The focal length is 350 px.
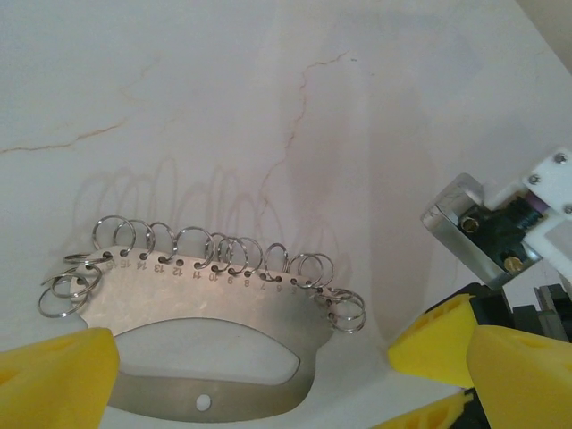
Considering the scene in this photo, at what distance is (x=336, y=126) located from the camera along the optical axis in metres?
0.297

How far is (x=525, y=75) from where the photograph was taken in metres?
0.470

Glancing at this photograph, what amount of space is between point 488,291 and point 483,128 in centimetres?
25.4

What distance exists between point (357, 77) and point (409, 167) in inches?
4.01

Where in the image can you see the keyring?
(269, 307)

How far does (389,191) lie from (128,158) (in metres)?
0.196

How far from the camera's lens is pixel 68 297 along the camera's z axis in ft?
0.572

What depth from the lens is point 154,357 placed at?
0.586 ft

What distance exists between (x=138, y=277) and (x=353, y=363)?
0.137 m

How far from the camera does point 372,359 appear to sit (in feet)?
0.726

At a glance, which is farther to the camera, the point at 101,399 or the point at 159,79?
the point at 159,79

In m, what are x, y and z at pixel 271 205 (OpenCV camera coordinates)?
(-0.010, -0.006, 0.242)

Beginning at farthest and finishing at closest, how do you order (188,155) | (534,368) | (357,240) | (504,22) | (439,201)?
(504,22) > (357,240) > (188,155) > (439,201) > (534,368)

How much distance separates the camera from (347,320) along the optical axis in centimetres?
22.6

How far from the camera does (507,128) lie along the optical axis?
1.299ft

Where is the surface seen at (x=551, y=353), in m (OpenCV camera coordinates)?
(0.056, 0.029, 0.073)

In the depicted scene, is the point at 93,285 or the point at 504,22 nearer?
the point at 93,285

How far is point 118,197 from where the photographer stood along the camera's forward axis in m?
0.207
